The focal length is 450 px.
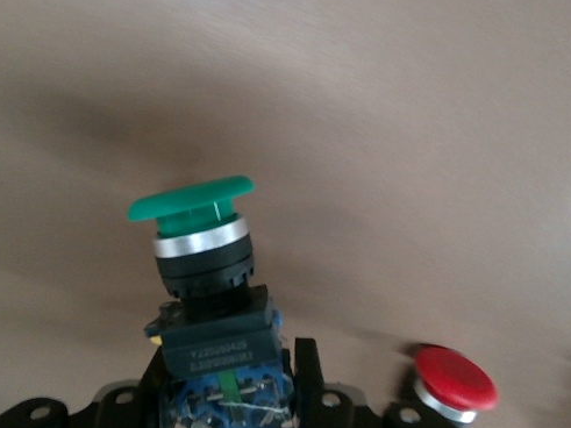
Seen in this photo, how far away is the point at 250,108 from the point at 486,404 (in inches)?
6.62

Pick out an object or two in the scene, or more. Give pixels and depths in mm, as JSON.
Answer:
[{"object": "red button", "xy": [452, 379], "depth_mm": 211}]

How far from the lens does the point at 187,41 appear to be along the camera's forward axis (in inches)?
6.72

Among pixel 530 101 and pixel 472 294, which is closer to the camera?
pixel 530 101

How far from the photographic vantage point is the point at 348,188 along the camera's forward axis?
19.9cm

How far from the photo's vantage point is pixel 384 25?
17.9 centimetres

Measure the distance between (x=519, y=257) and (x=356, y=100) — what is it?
0.376 ft

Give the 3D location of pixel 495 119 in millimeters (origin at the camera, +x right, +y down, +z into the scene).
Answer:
(92, -42, 199)

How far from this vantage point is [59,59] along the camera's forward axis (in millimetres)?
166

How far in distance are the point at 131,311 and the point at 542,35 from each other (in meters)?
0.215

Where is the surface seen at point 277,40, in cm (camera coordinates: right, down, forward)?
(-0.3, -6.9, 17.5)

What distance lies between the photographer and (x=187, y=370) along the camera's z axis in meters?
0.132

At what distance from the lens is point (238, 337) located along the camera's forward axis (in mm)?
131

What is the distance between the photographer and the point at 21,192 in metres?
0.180

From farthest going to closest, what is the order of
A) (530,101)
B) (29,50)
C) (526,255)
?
1. (526,255)
2. (530,101)
3. (29,50)

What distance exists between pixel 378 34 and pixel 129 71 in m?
0.100

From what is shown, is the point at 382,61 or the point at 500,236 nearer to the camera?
the point at 382,61

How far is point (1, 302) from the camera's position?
0.634 ft
